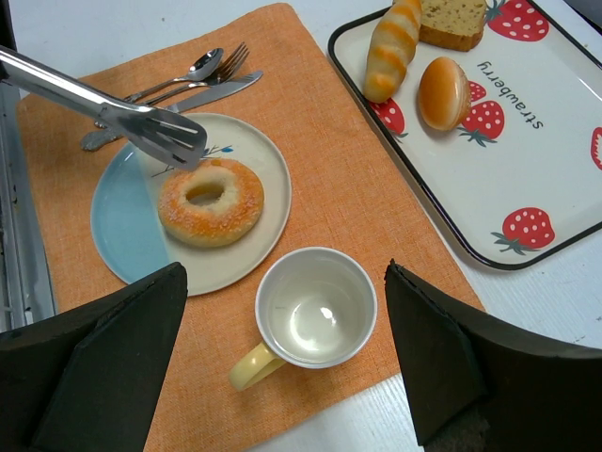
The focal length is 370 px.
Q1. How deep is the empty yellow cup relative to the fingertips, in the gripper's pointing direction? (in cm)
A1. 6.9 cm.

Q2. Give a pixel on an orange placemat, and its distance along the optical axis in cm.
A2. (357, 207), 37.2 cm

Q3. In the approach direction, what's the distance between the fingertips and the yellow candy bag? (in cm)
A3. Not in view.

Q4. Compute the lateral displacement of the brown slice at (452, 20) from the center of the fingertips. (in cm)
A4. 18.6 cm right.

